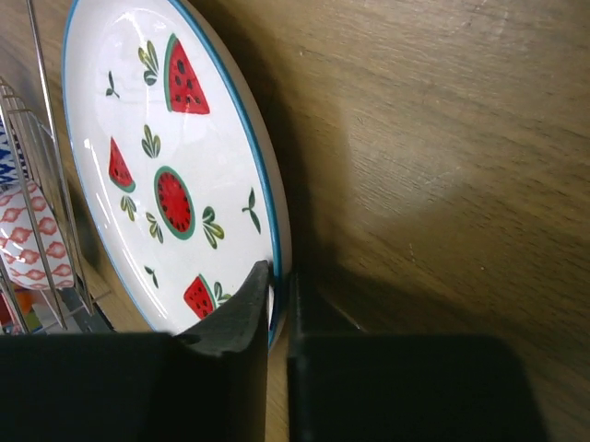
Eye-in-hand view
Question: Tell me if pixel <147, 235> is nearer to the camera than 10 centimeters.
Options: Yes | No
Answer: No

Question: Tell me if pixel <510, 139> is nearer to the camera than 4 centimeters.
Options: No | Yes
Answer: No

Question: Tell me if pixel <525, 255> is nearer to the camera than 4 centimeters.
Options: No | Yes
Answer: No

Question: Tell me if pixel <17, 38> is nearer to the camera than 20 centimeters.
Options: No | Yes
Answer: No

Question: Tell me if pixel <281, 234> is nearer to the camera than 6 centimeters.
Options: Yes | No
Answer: No

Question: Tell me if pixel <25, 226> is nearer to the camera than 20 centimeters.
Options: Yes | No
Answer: No

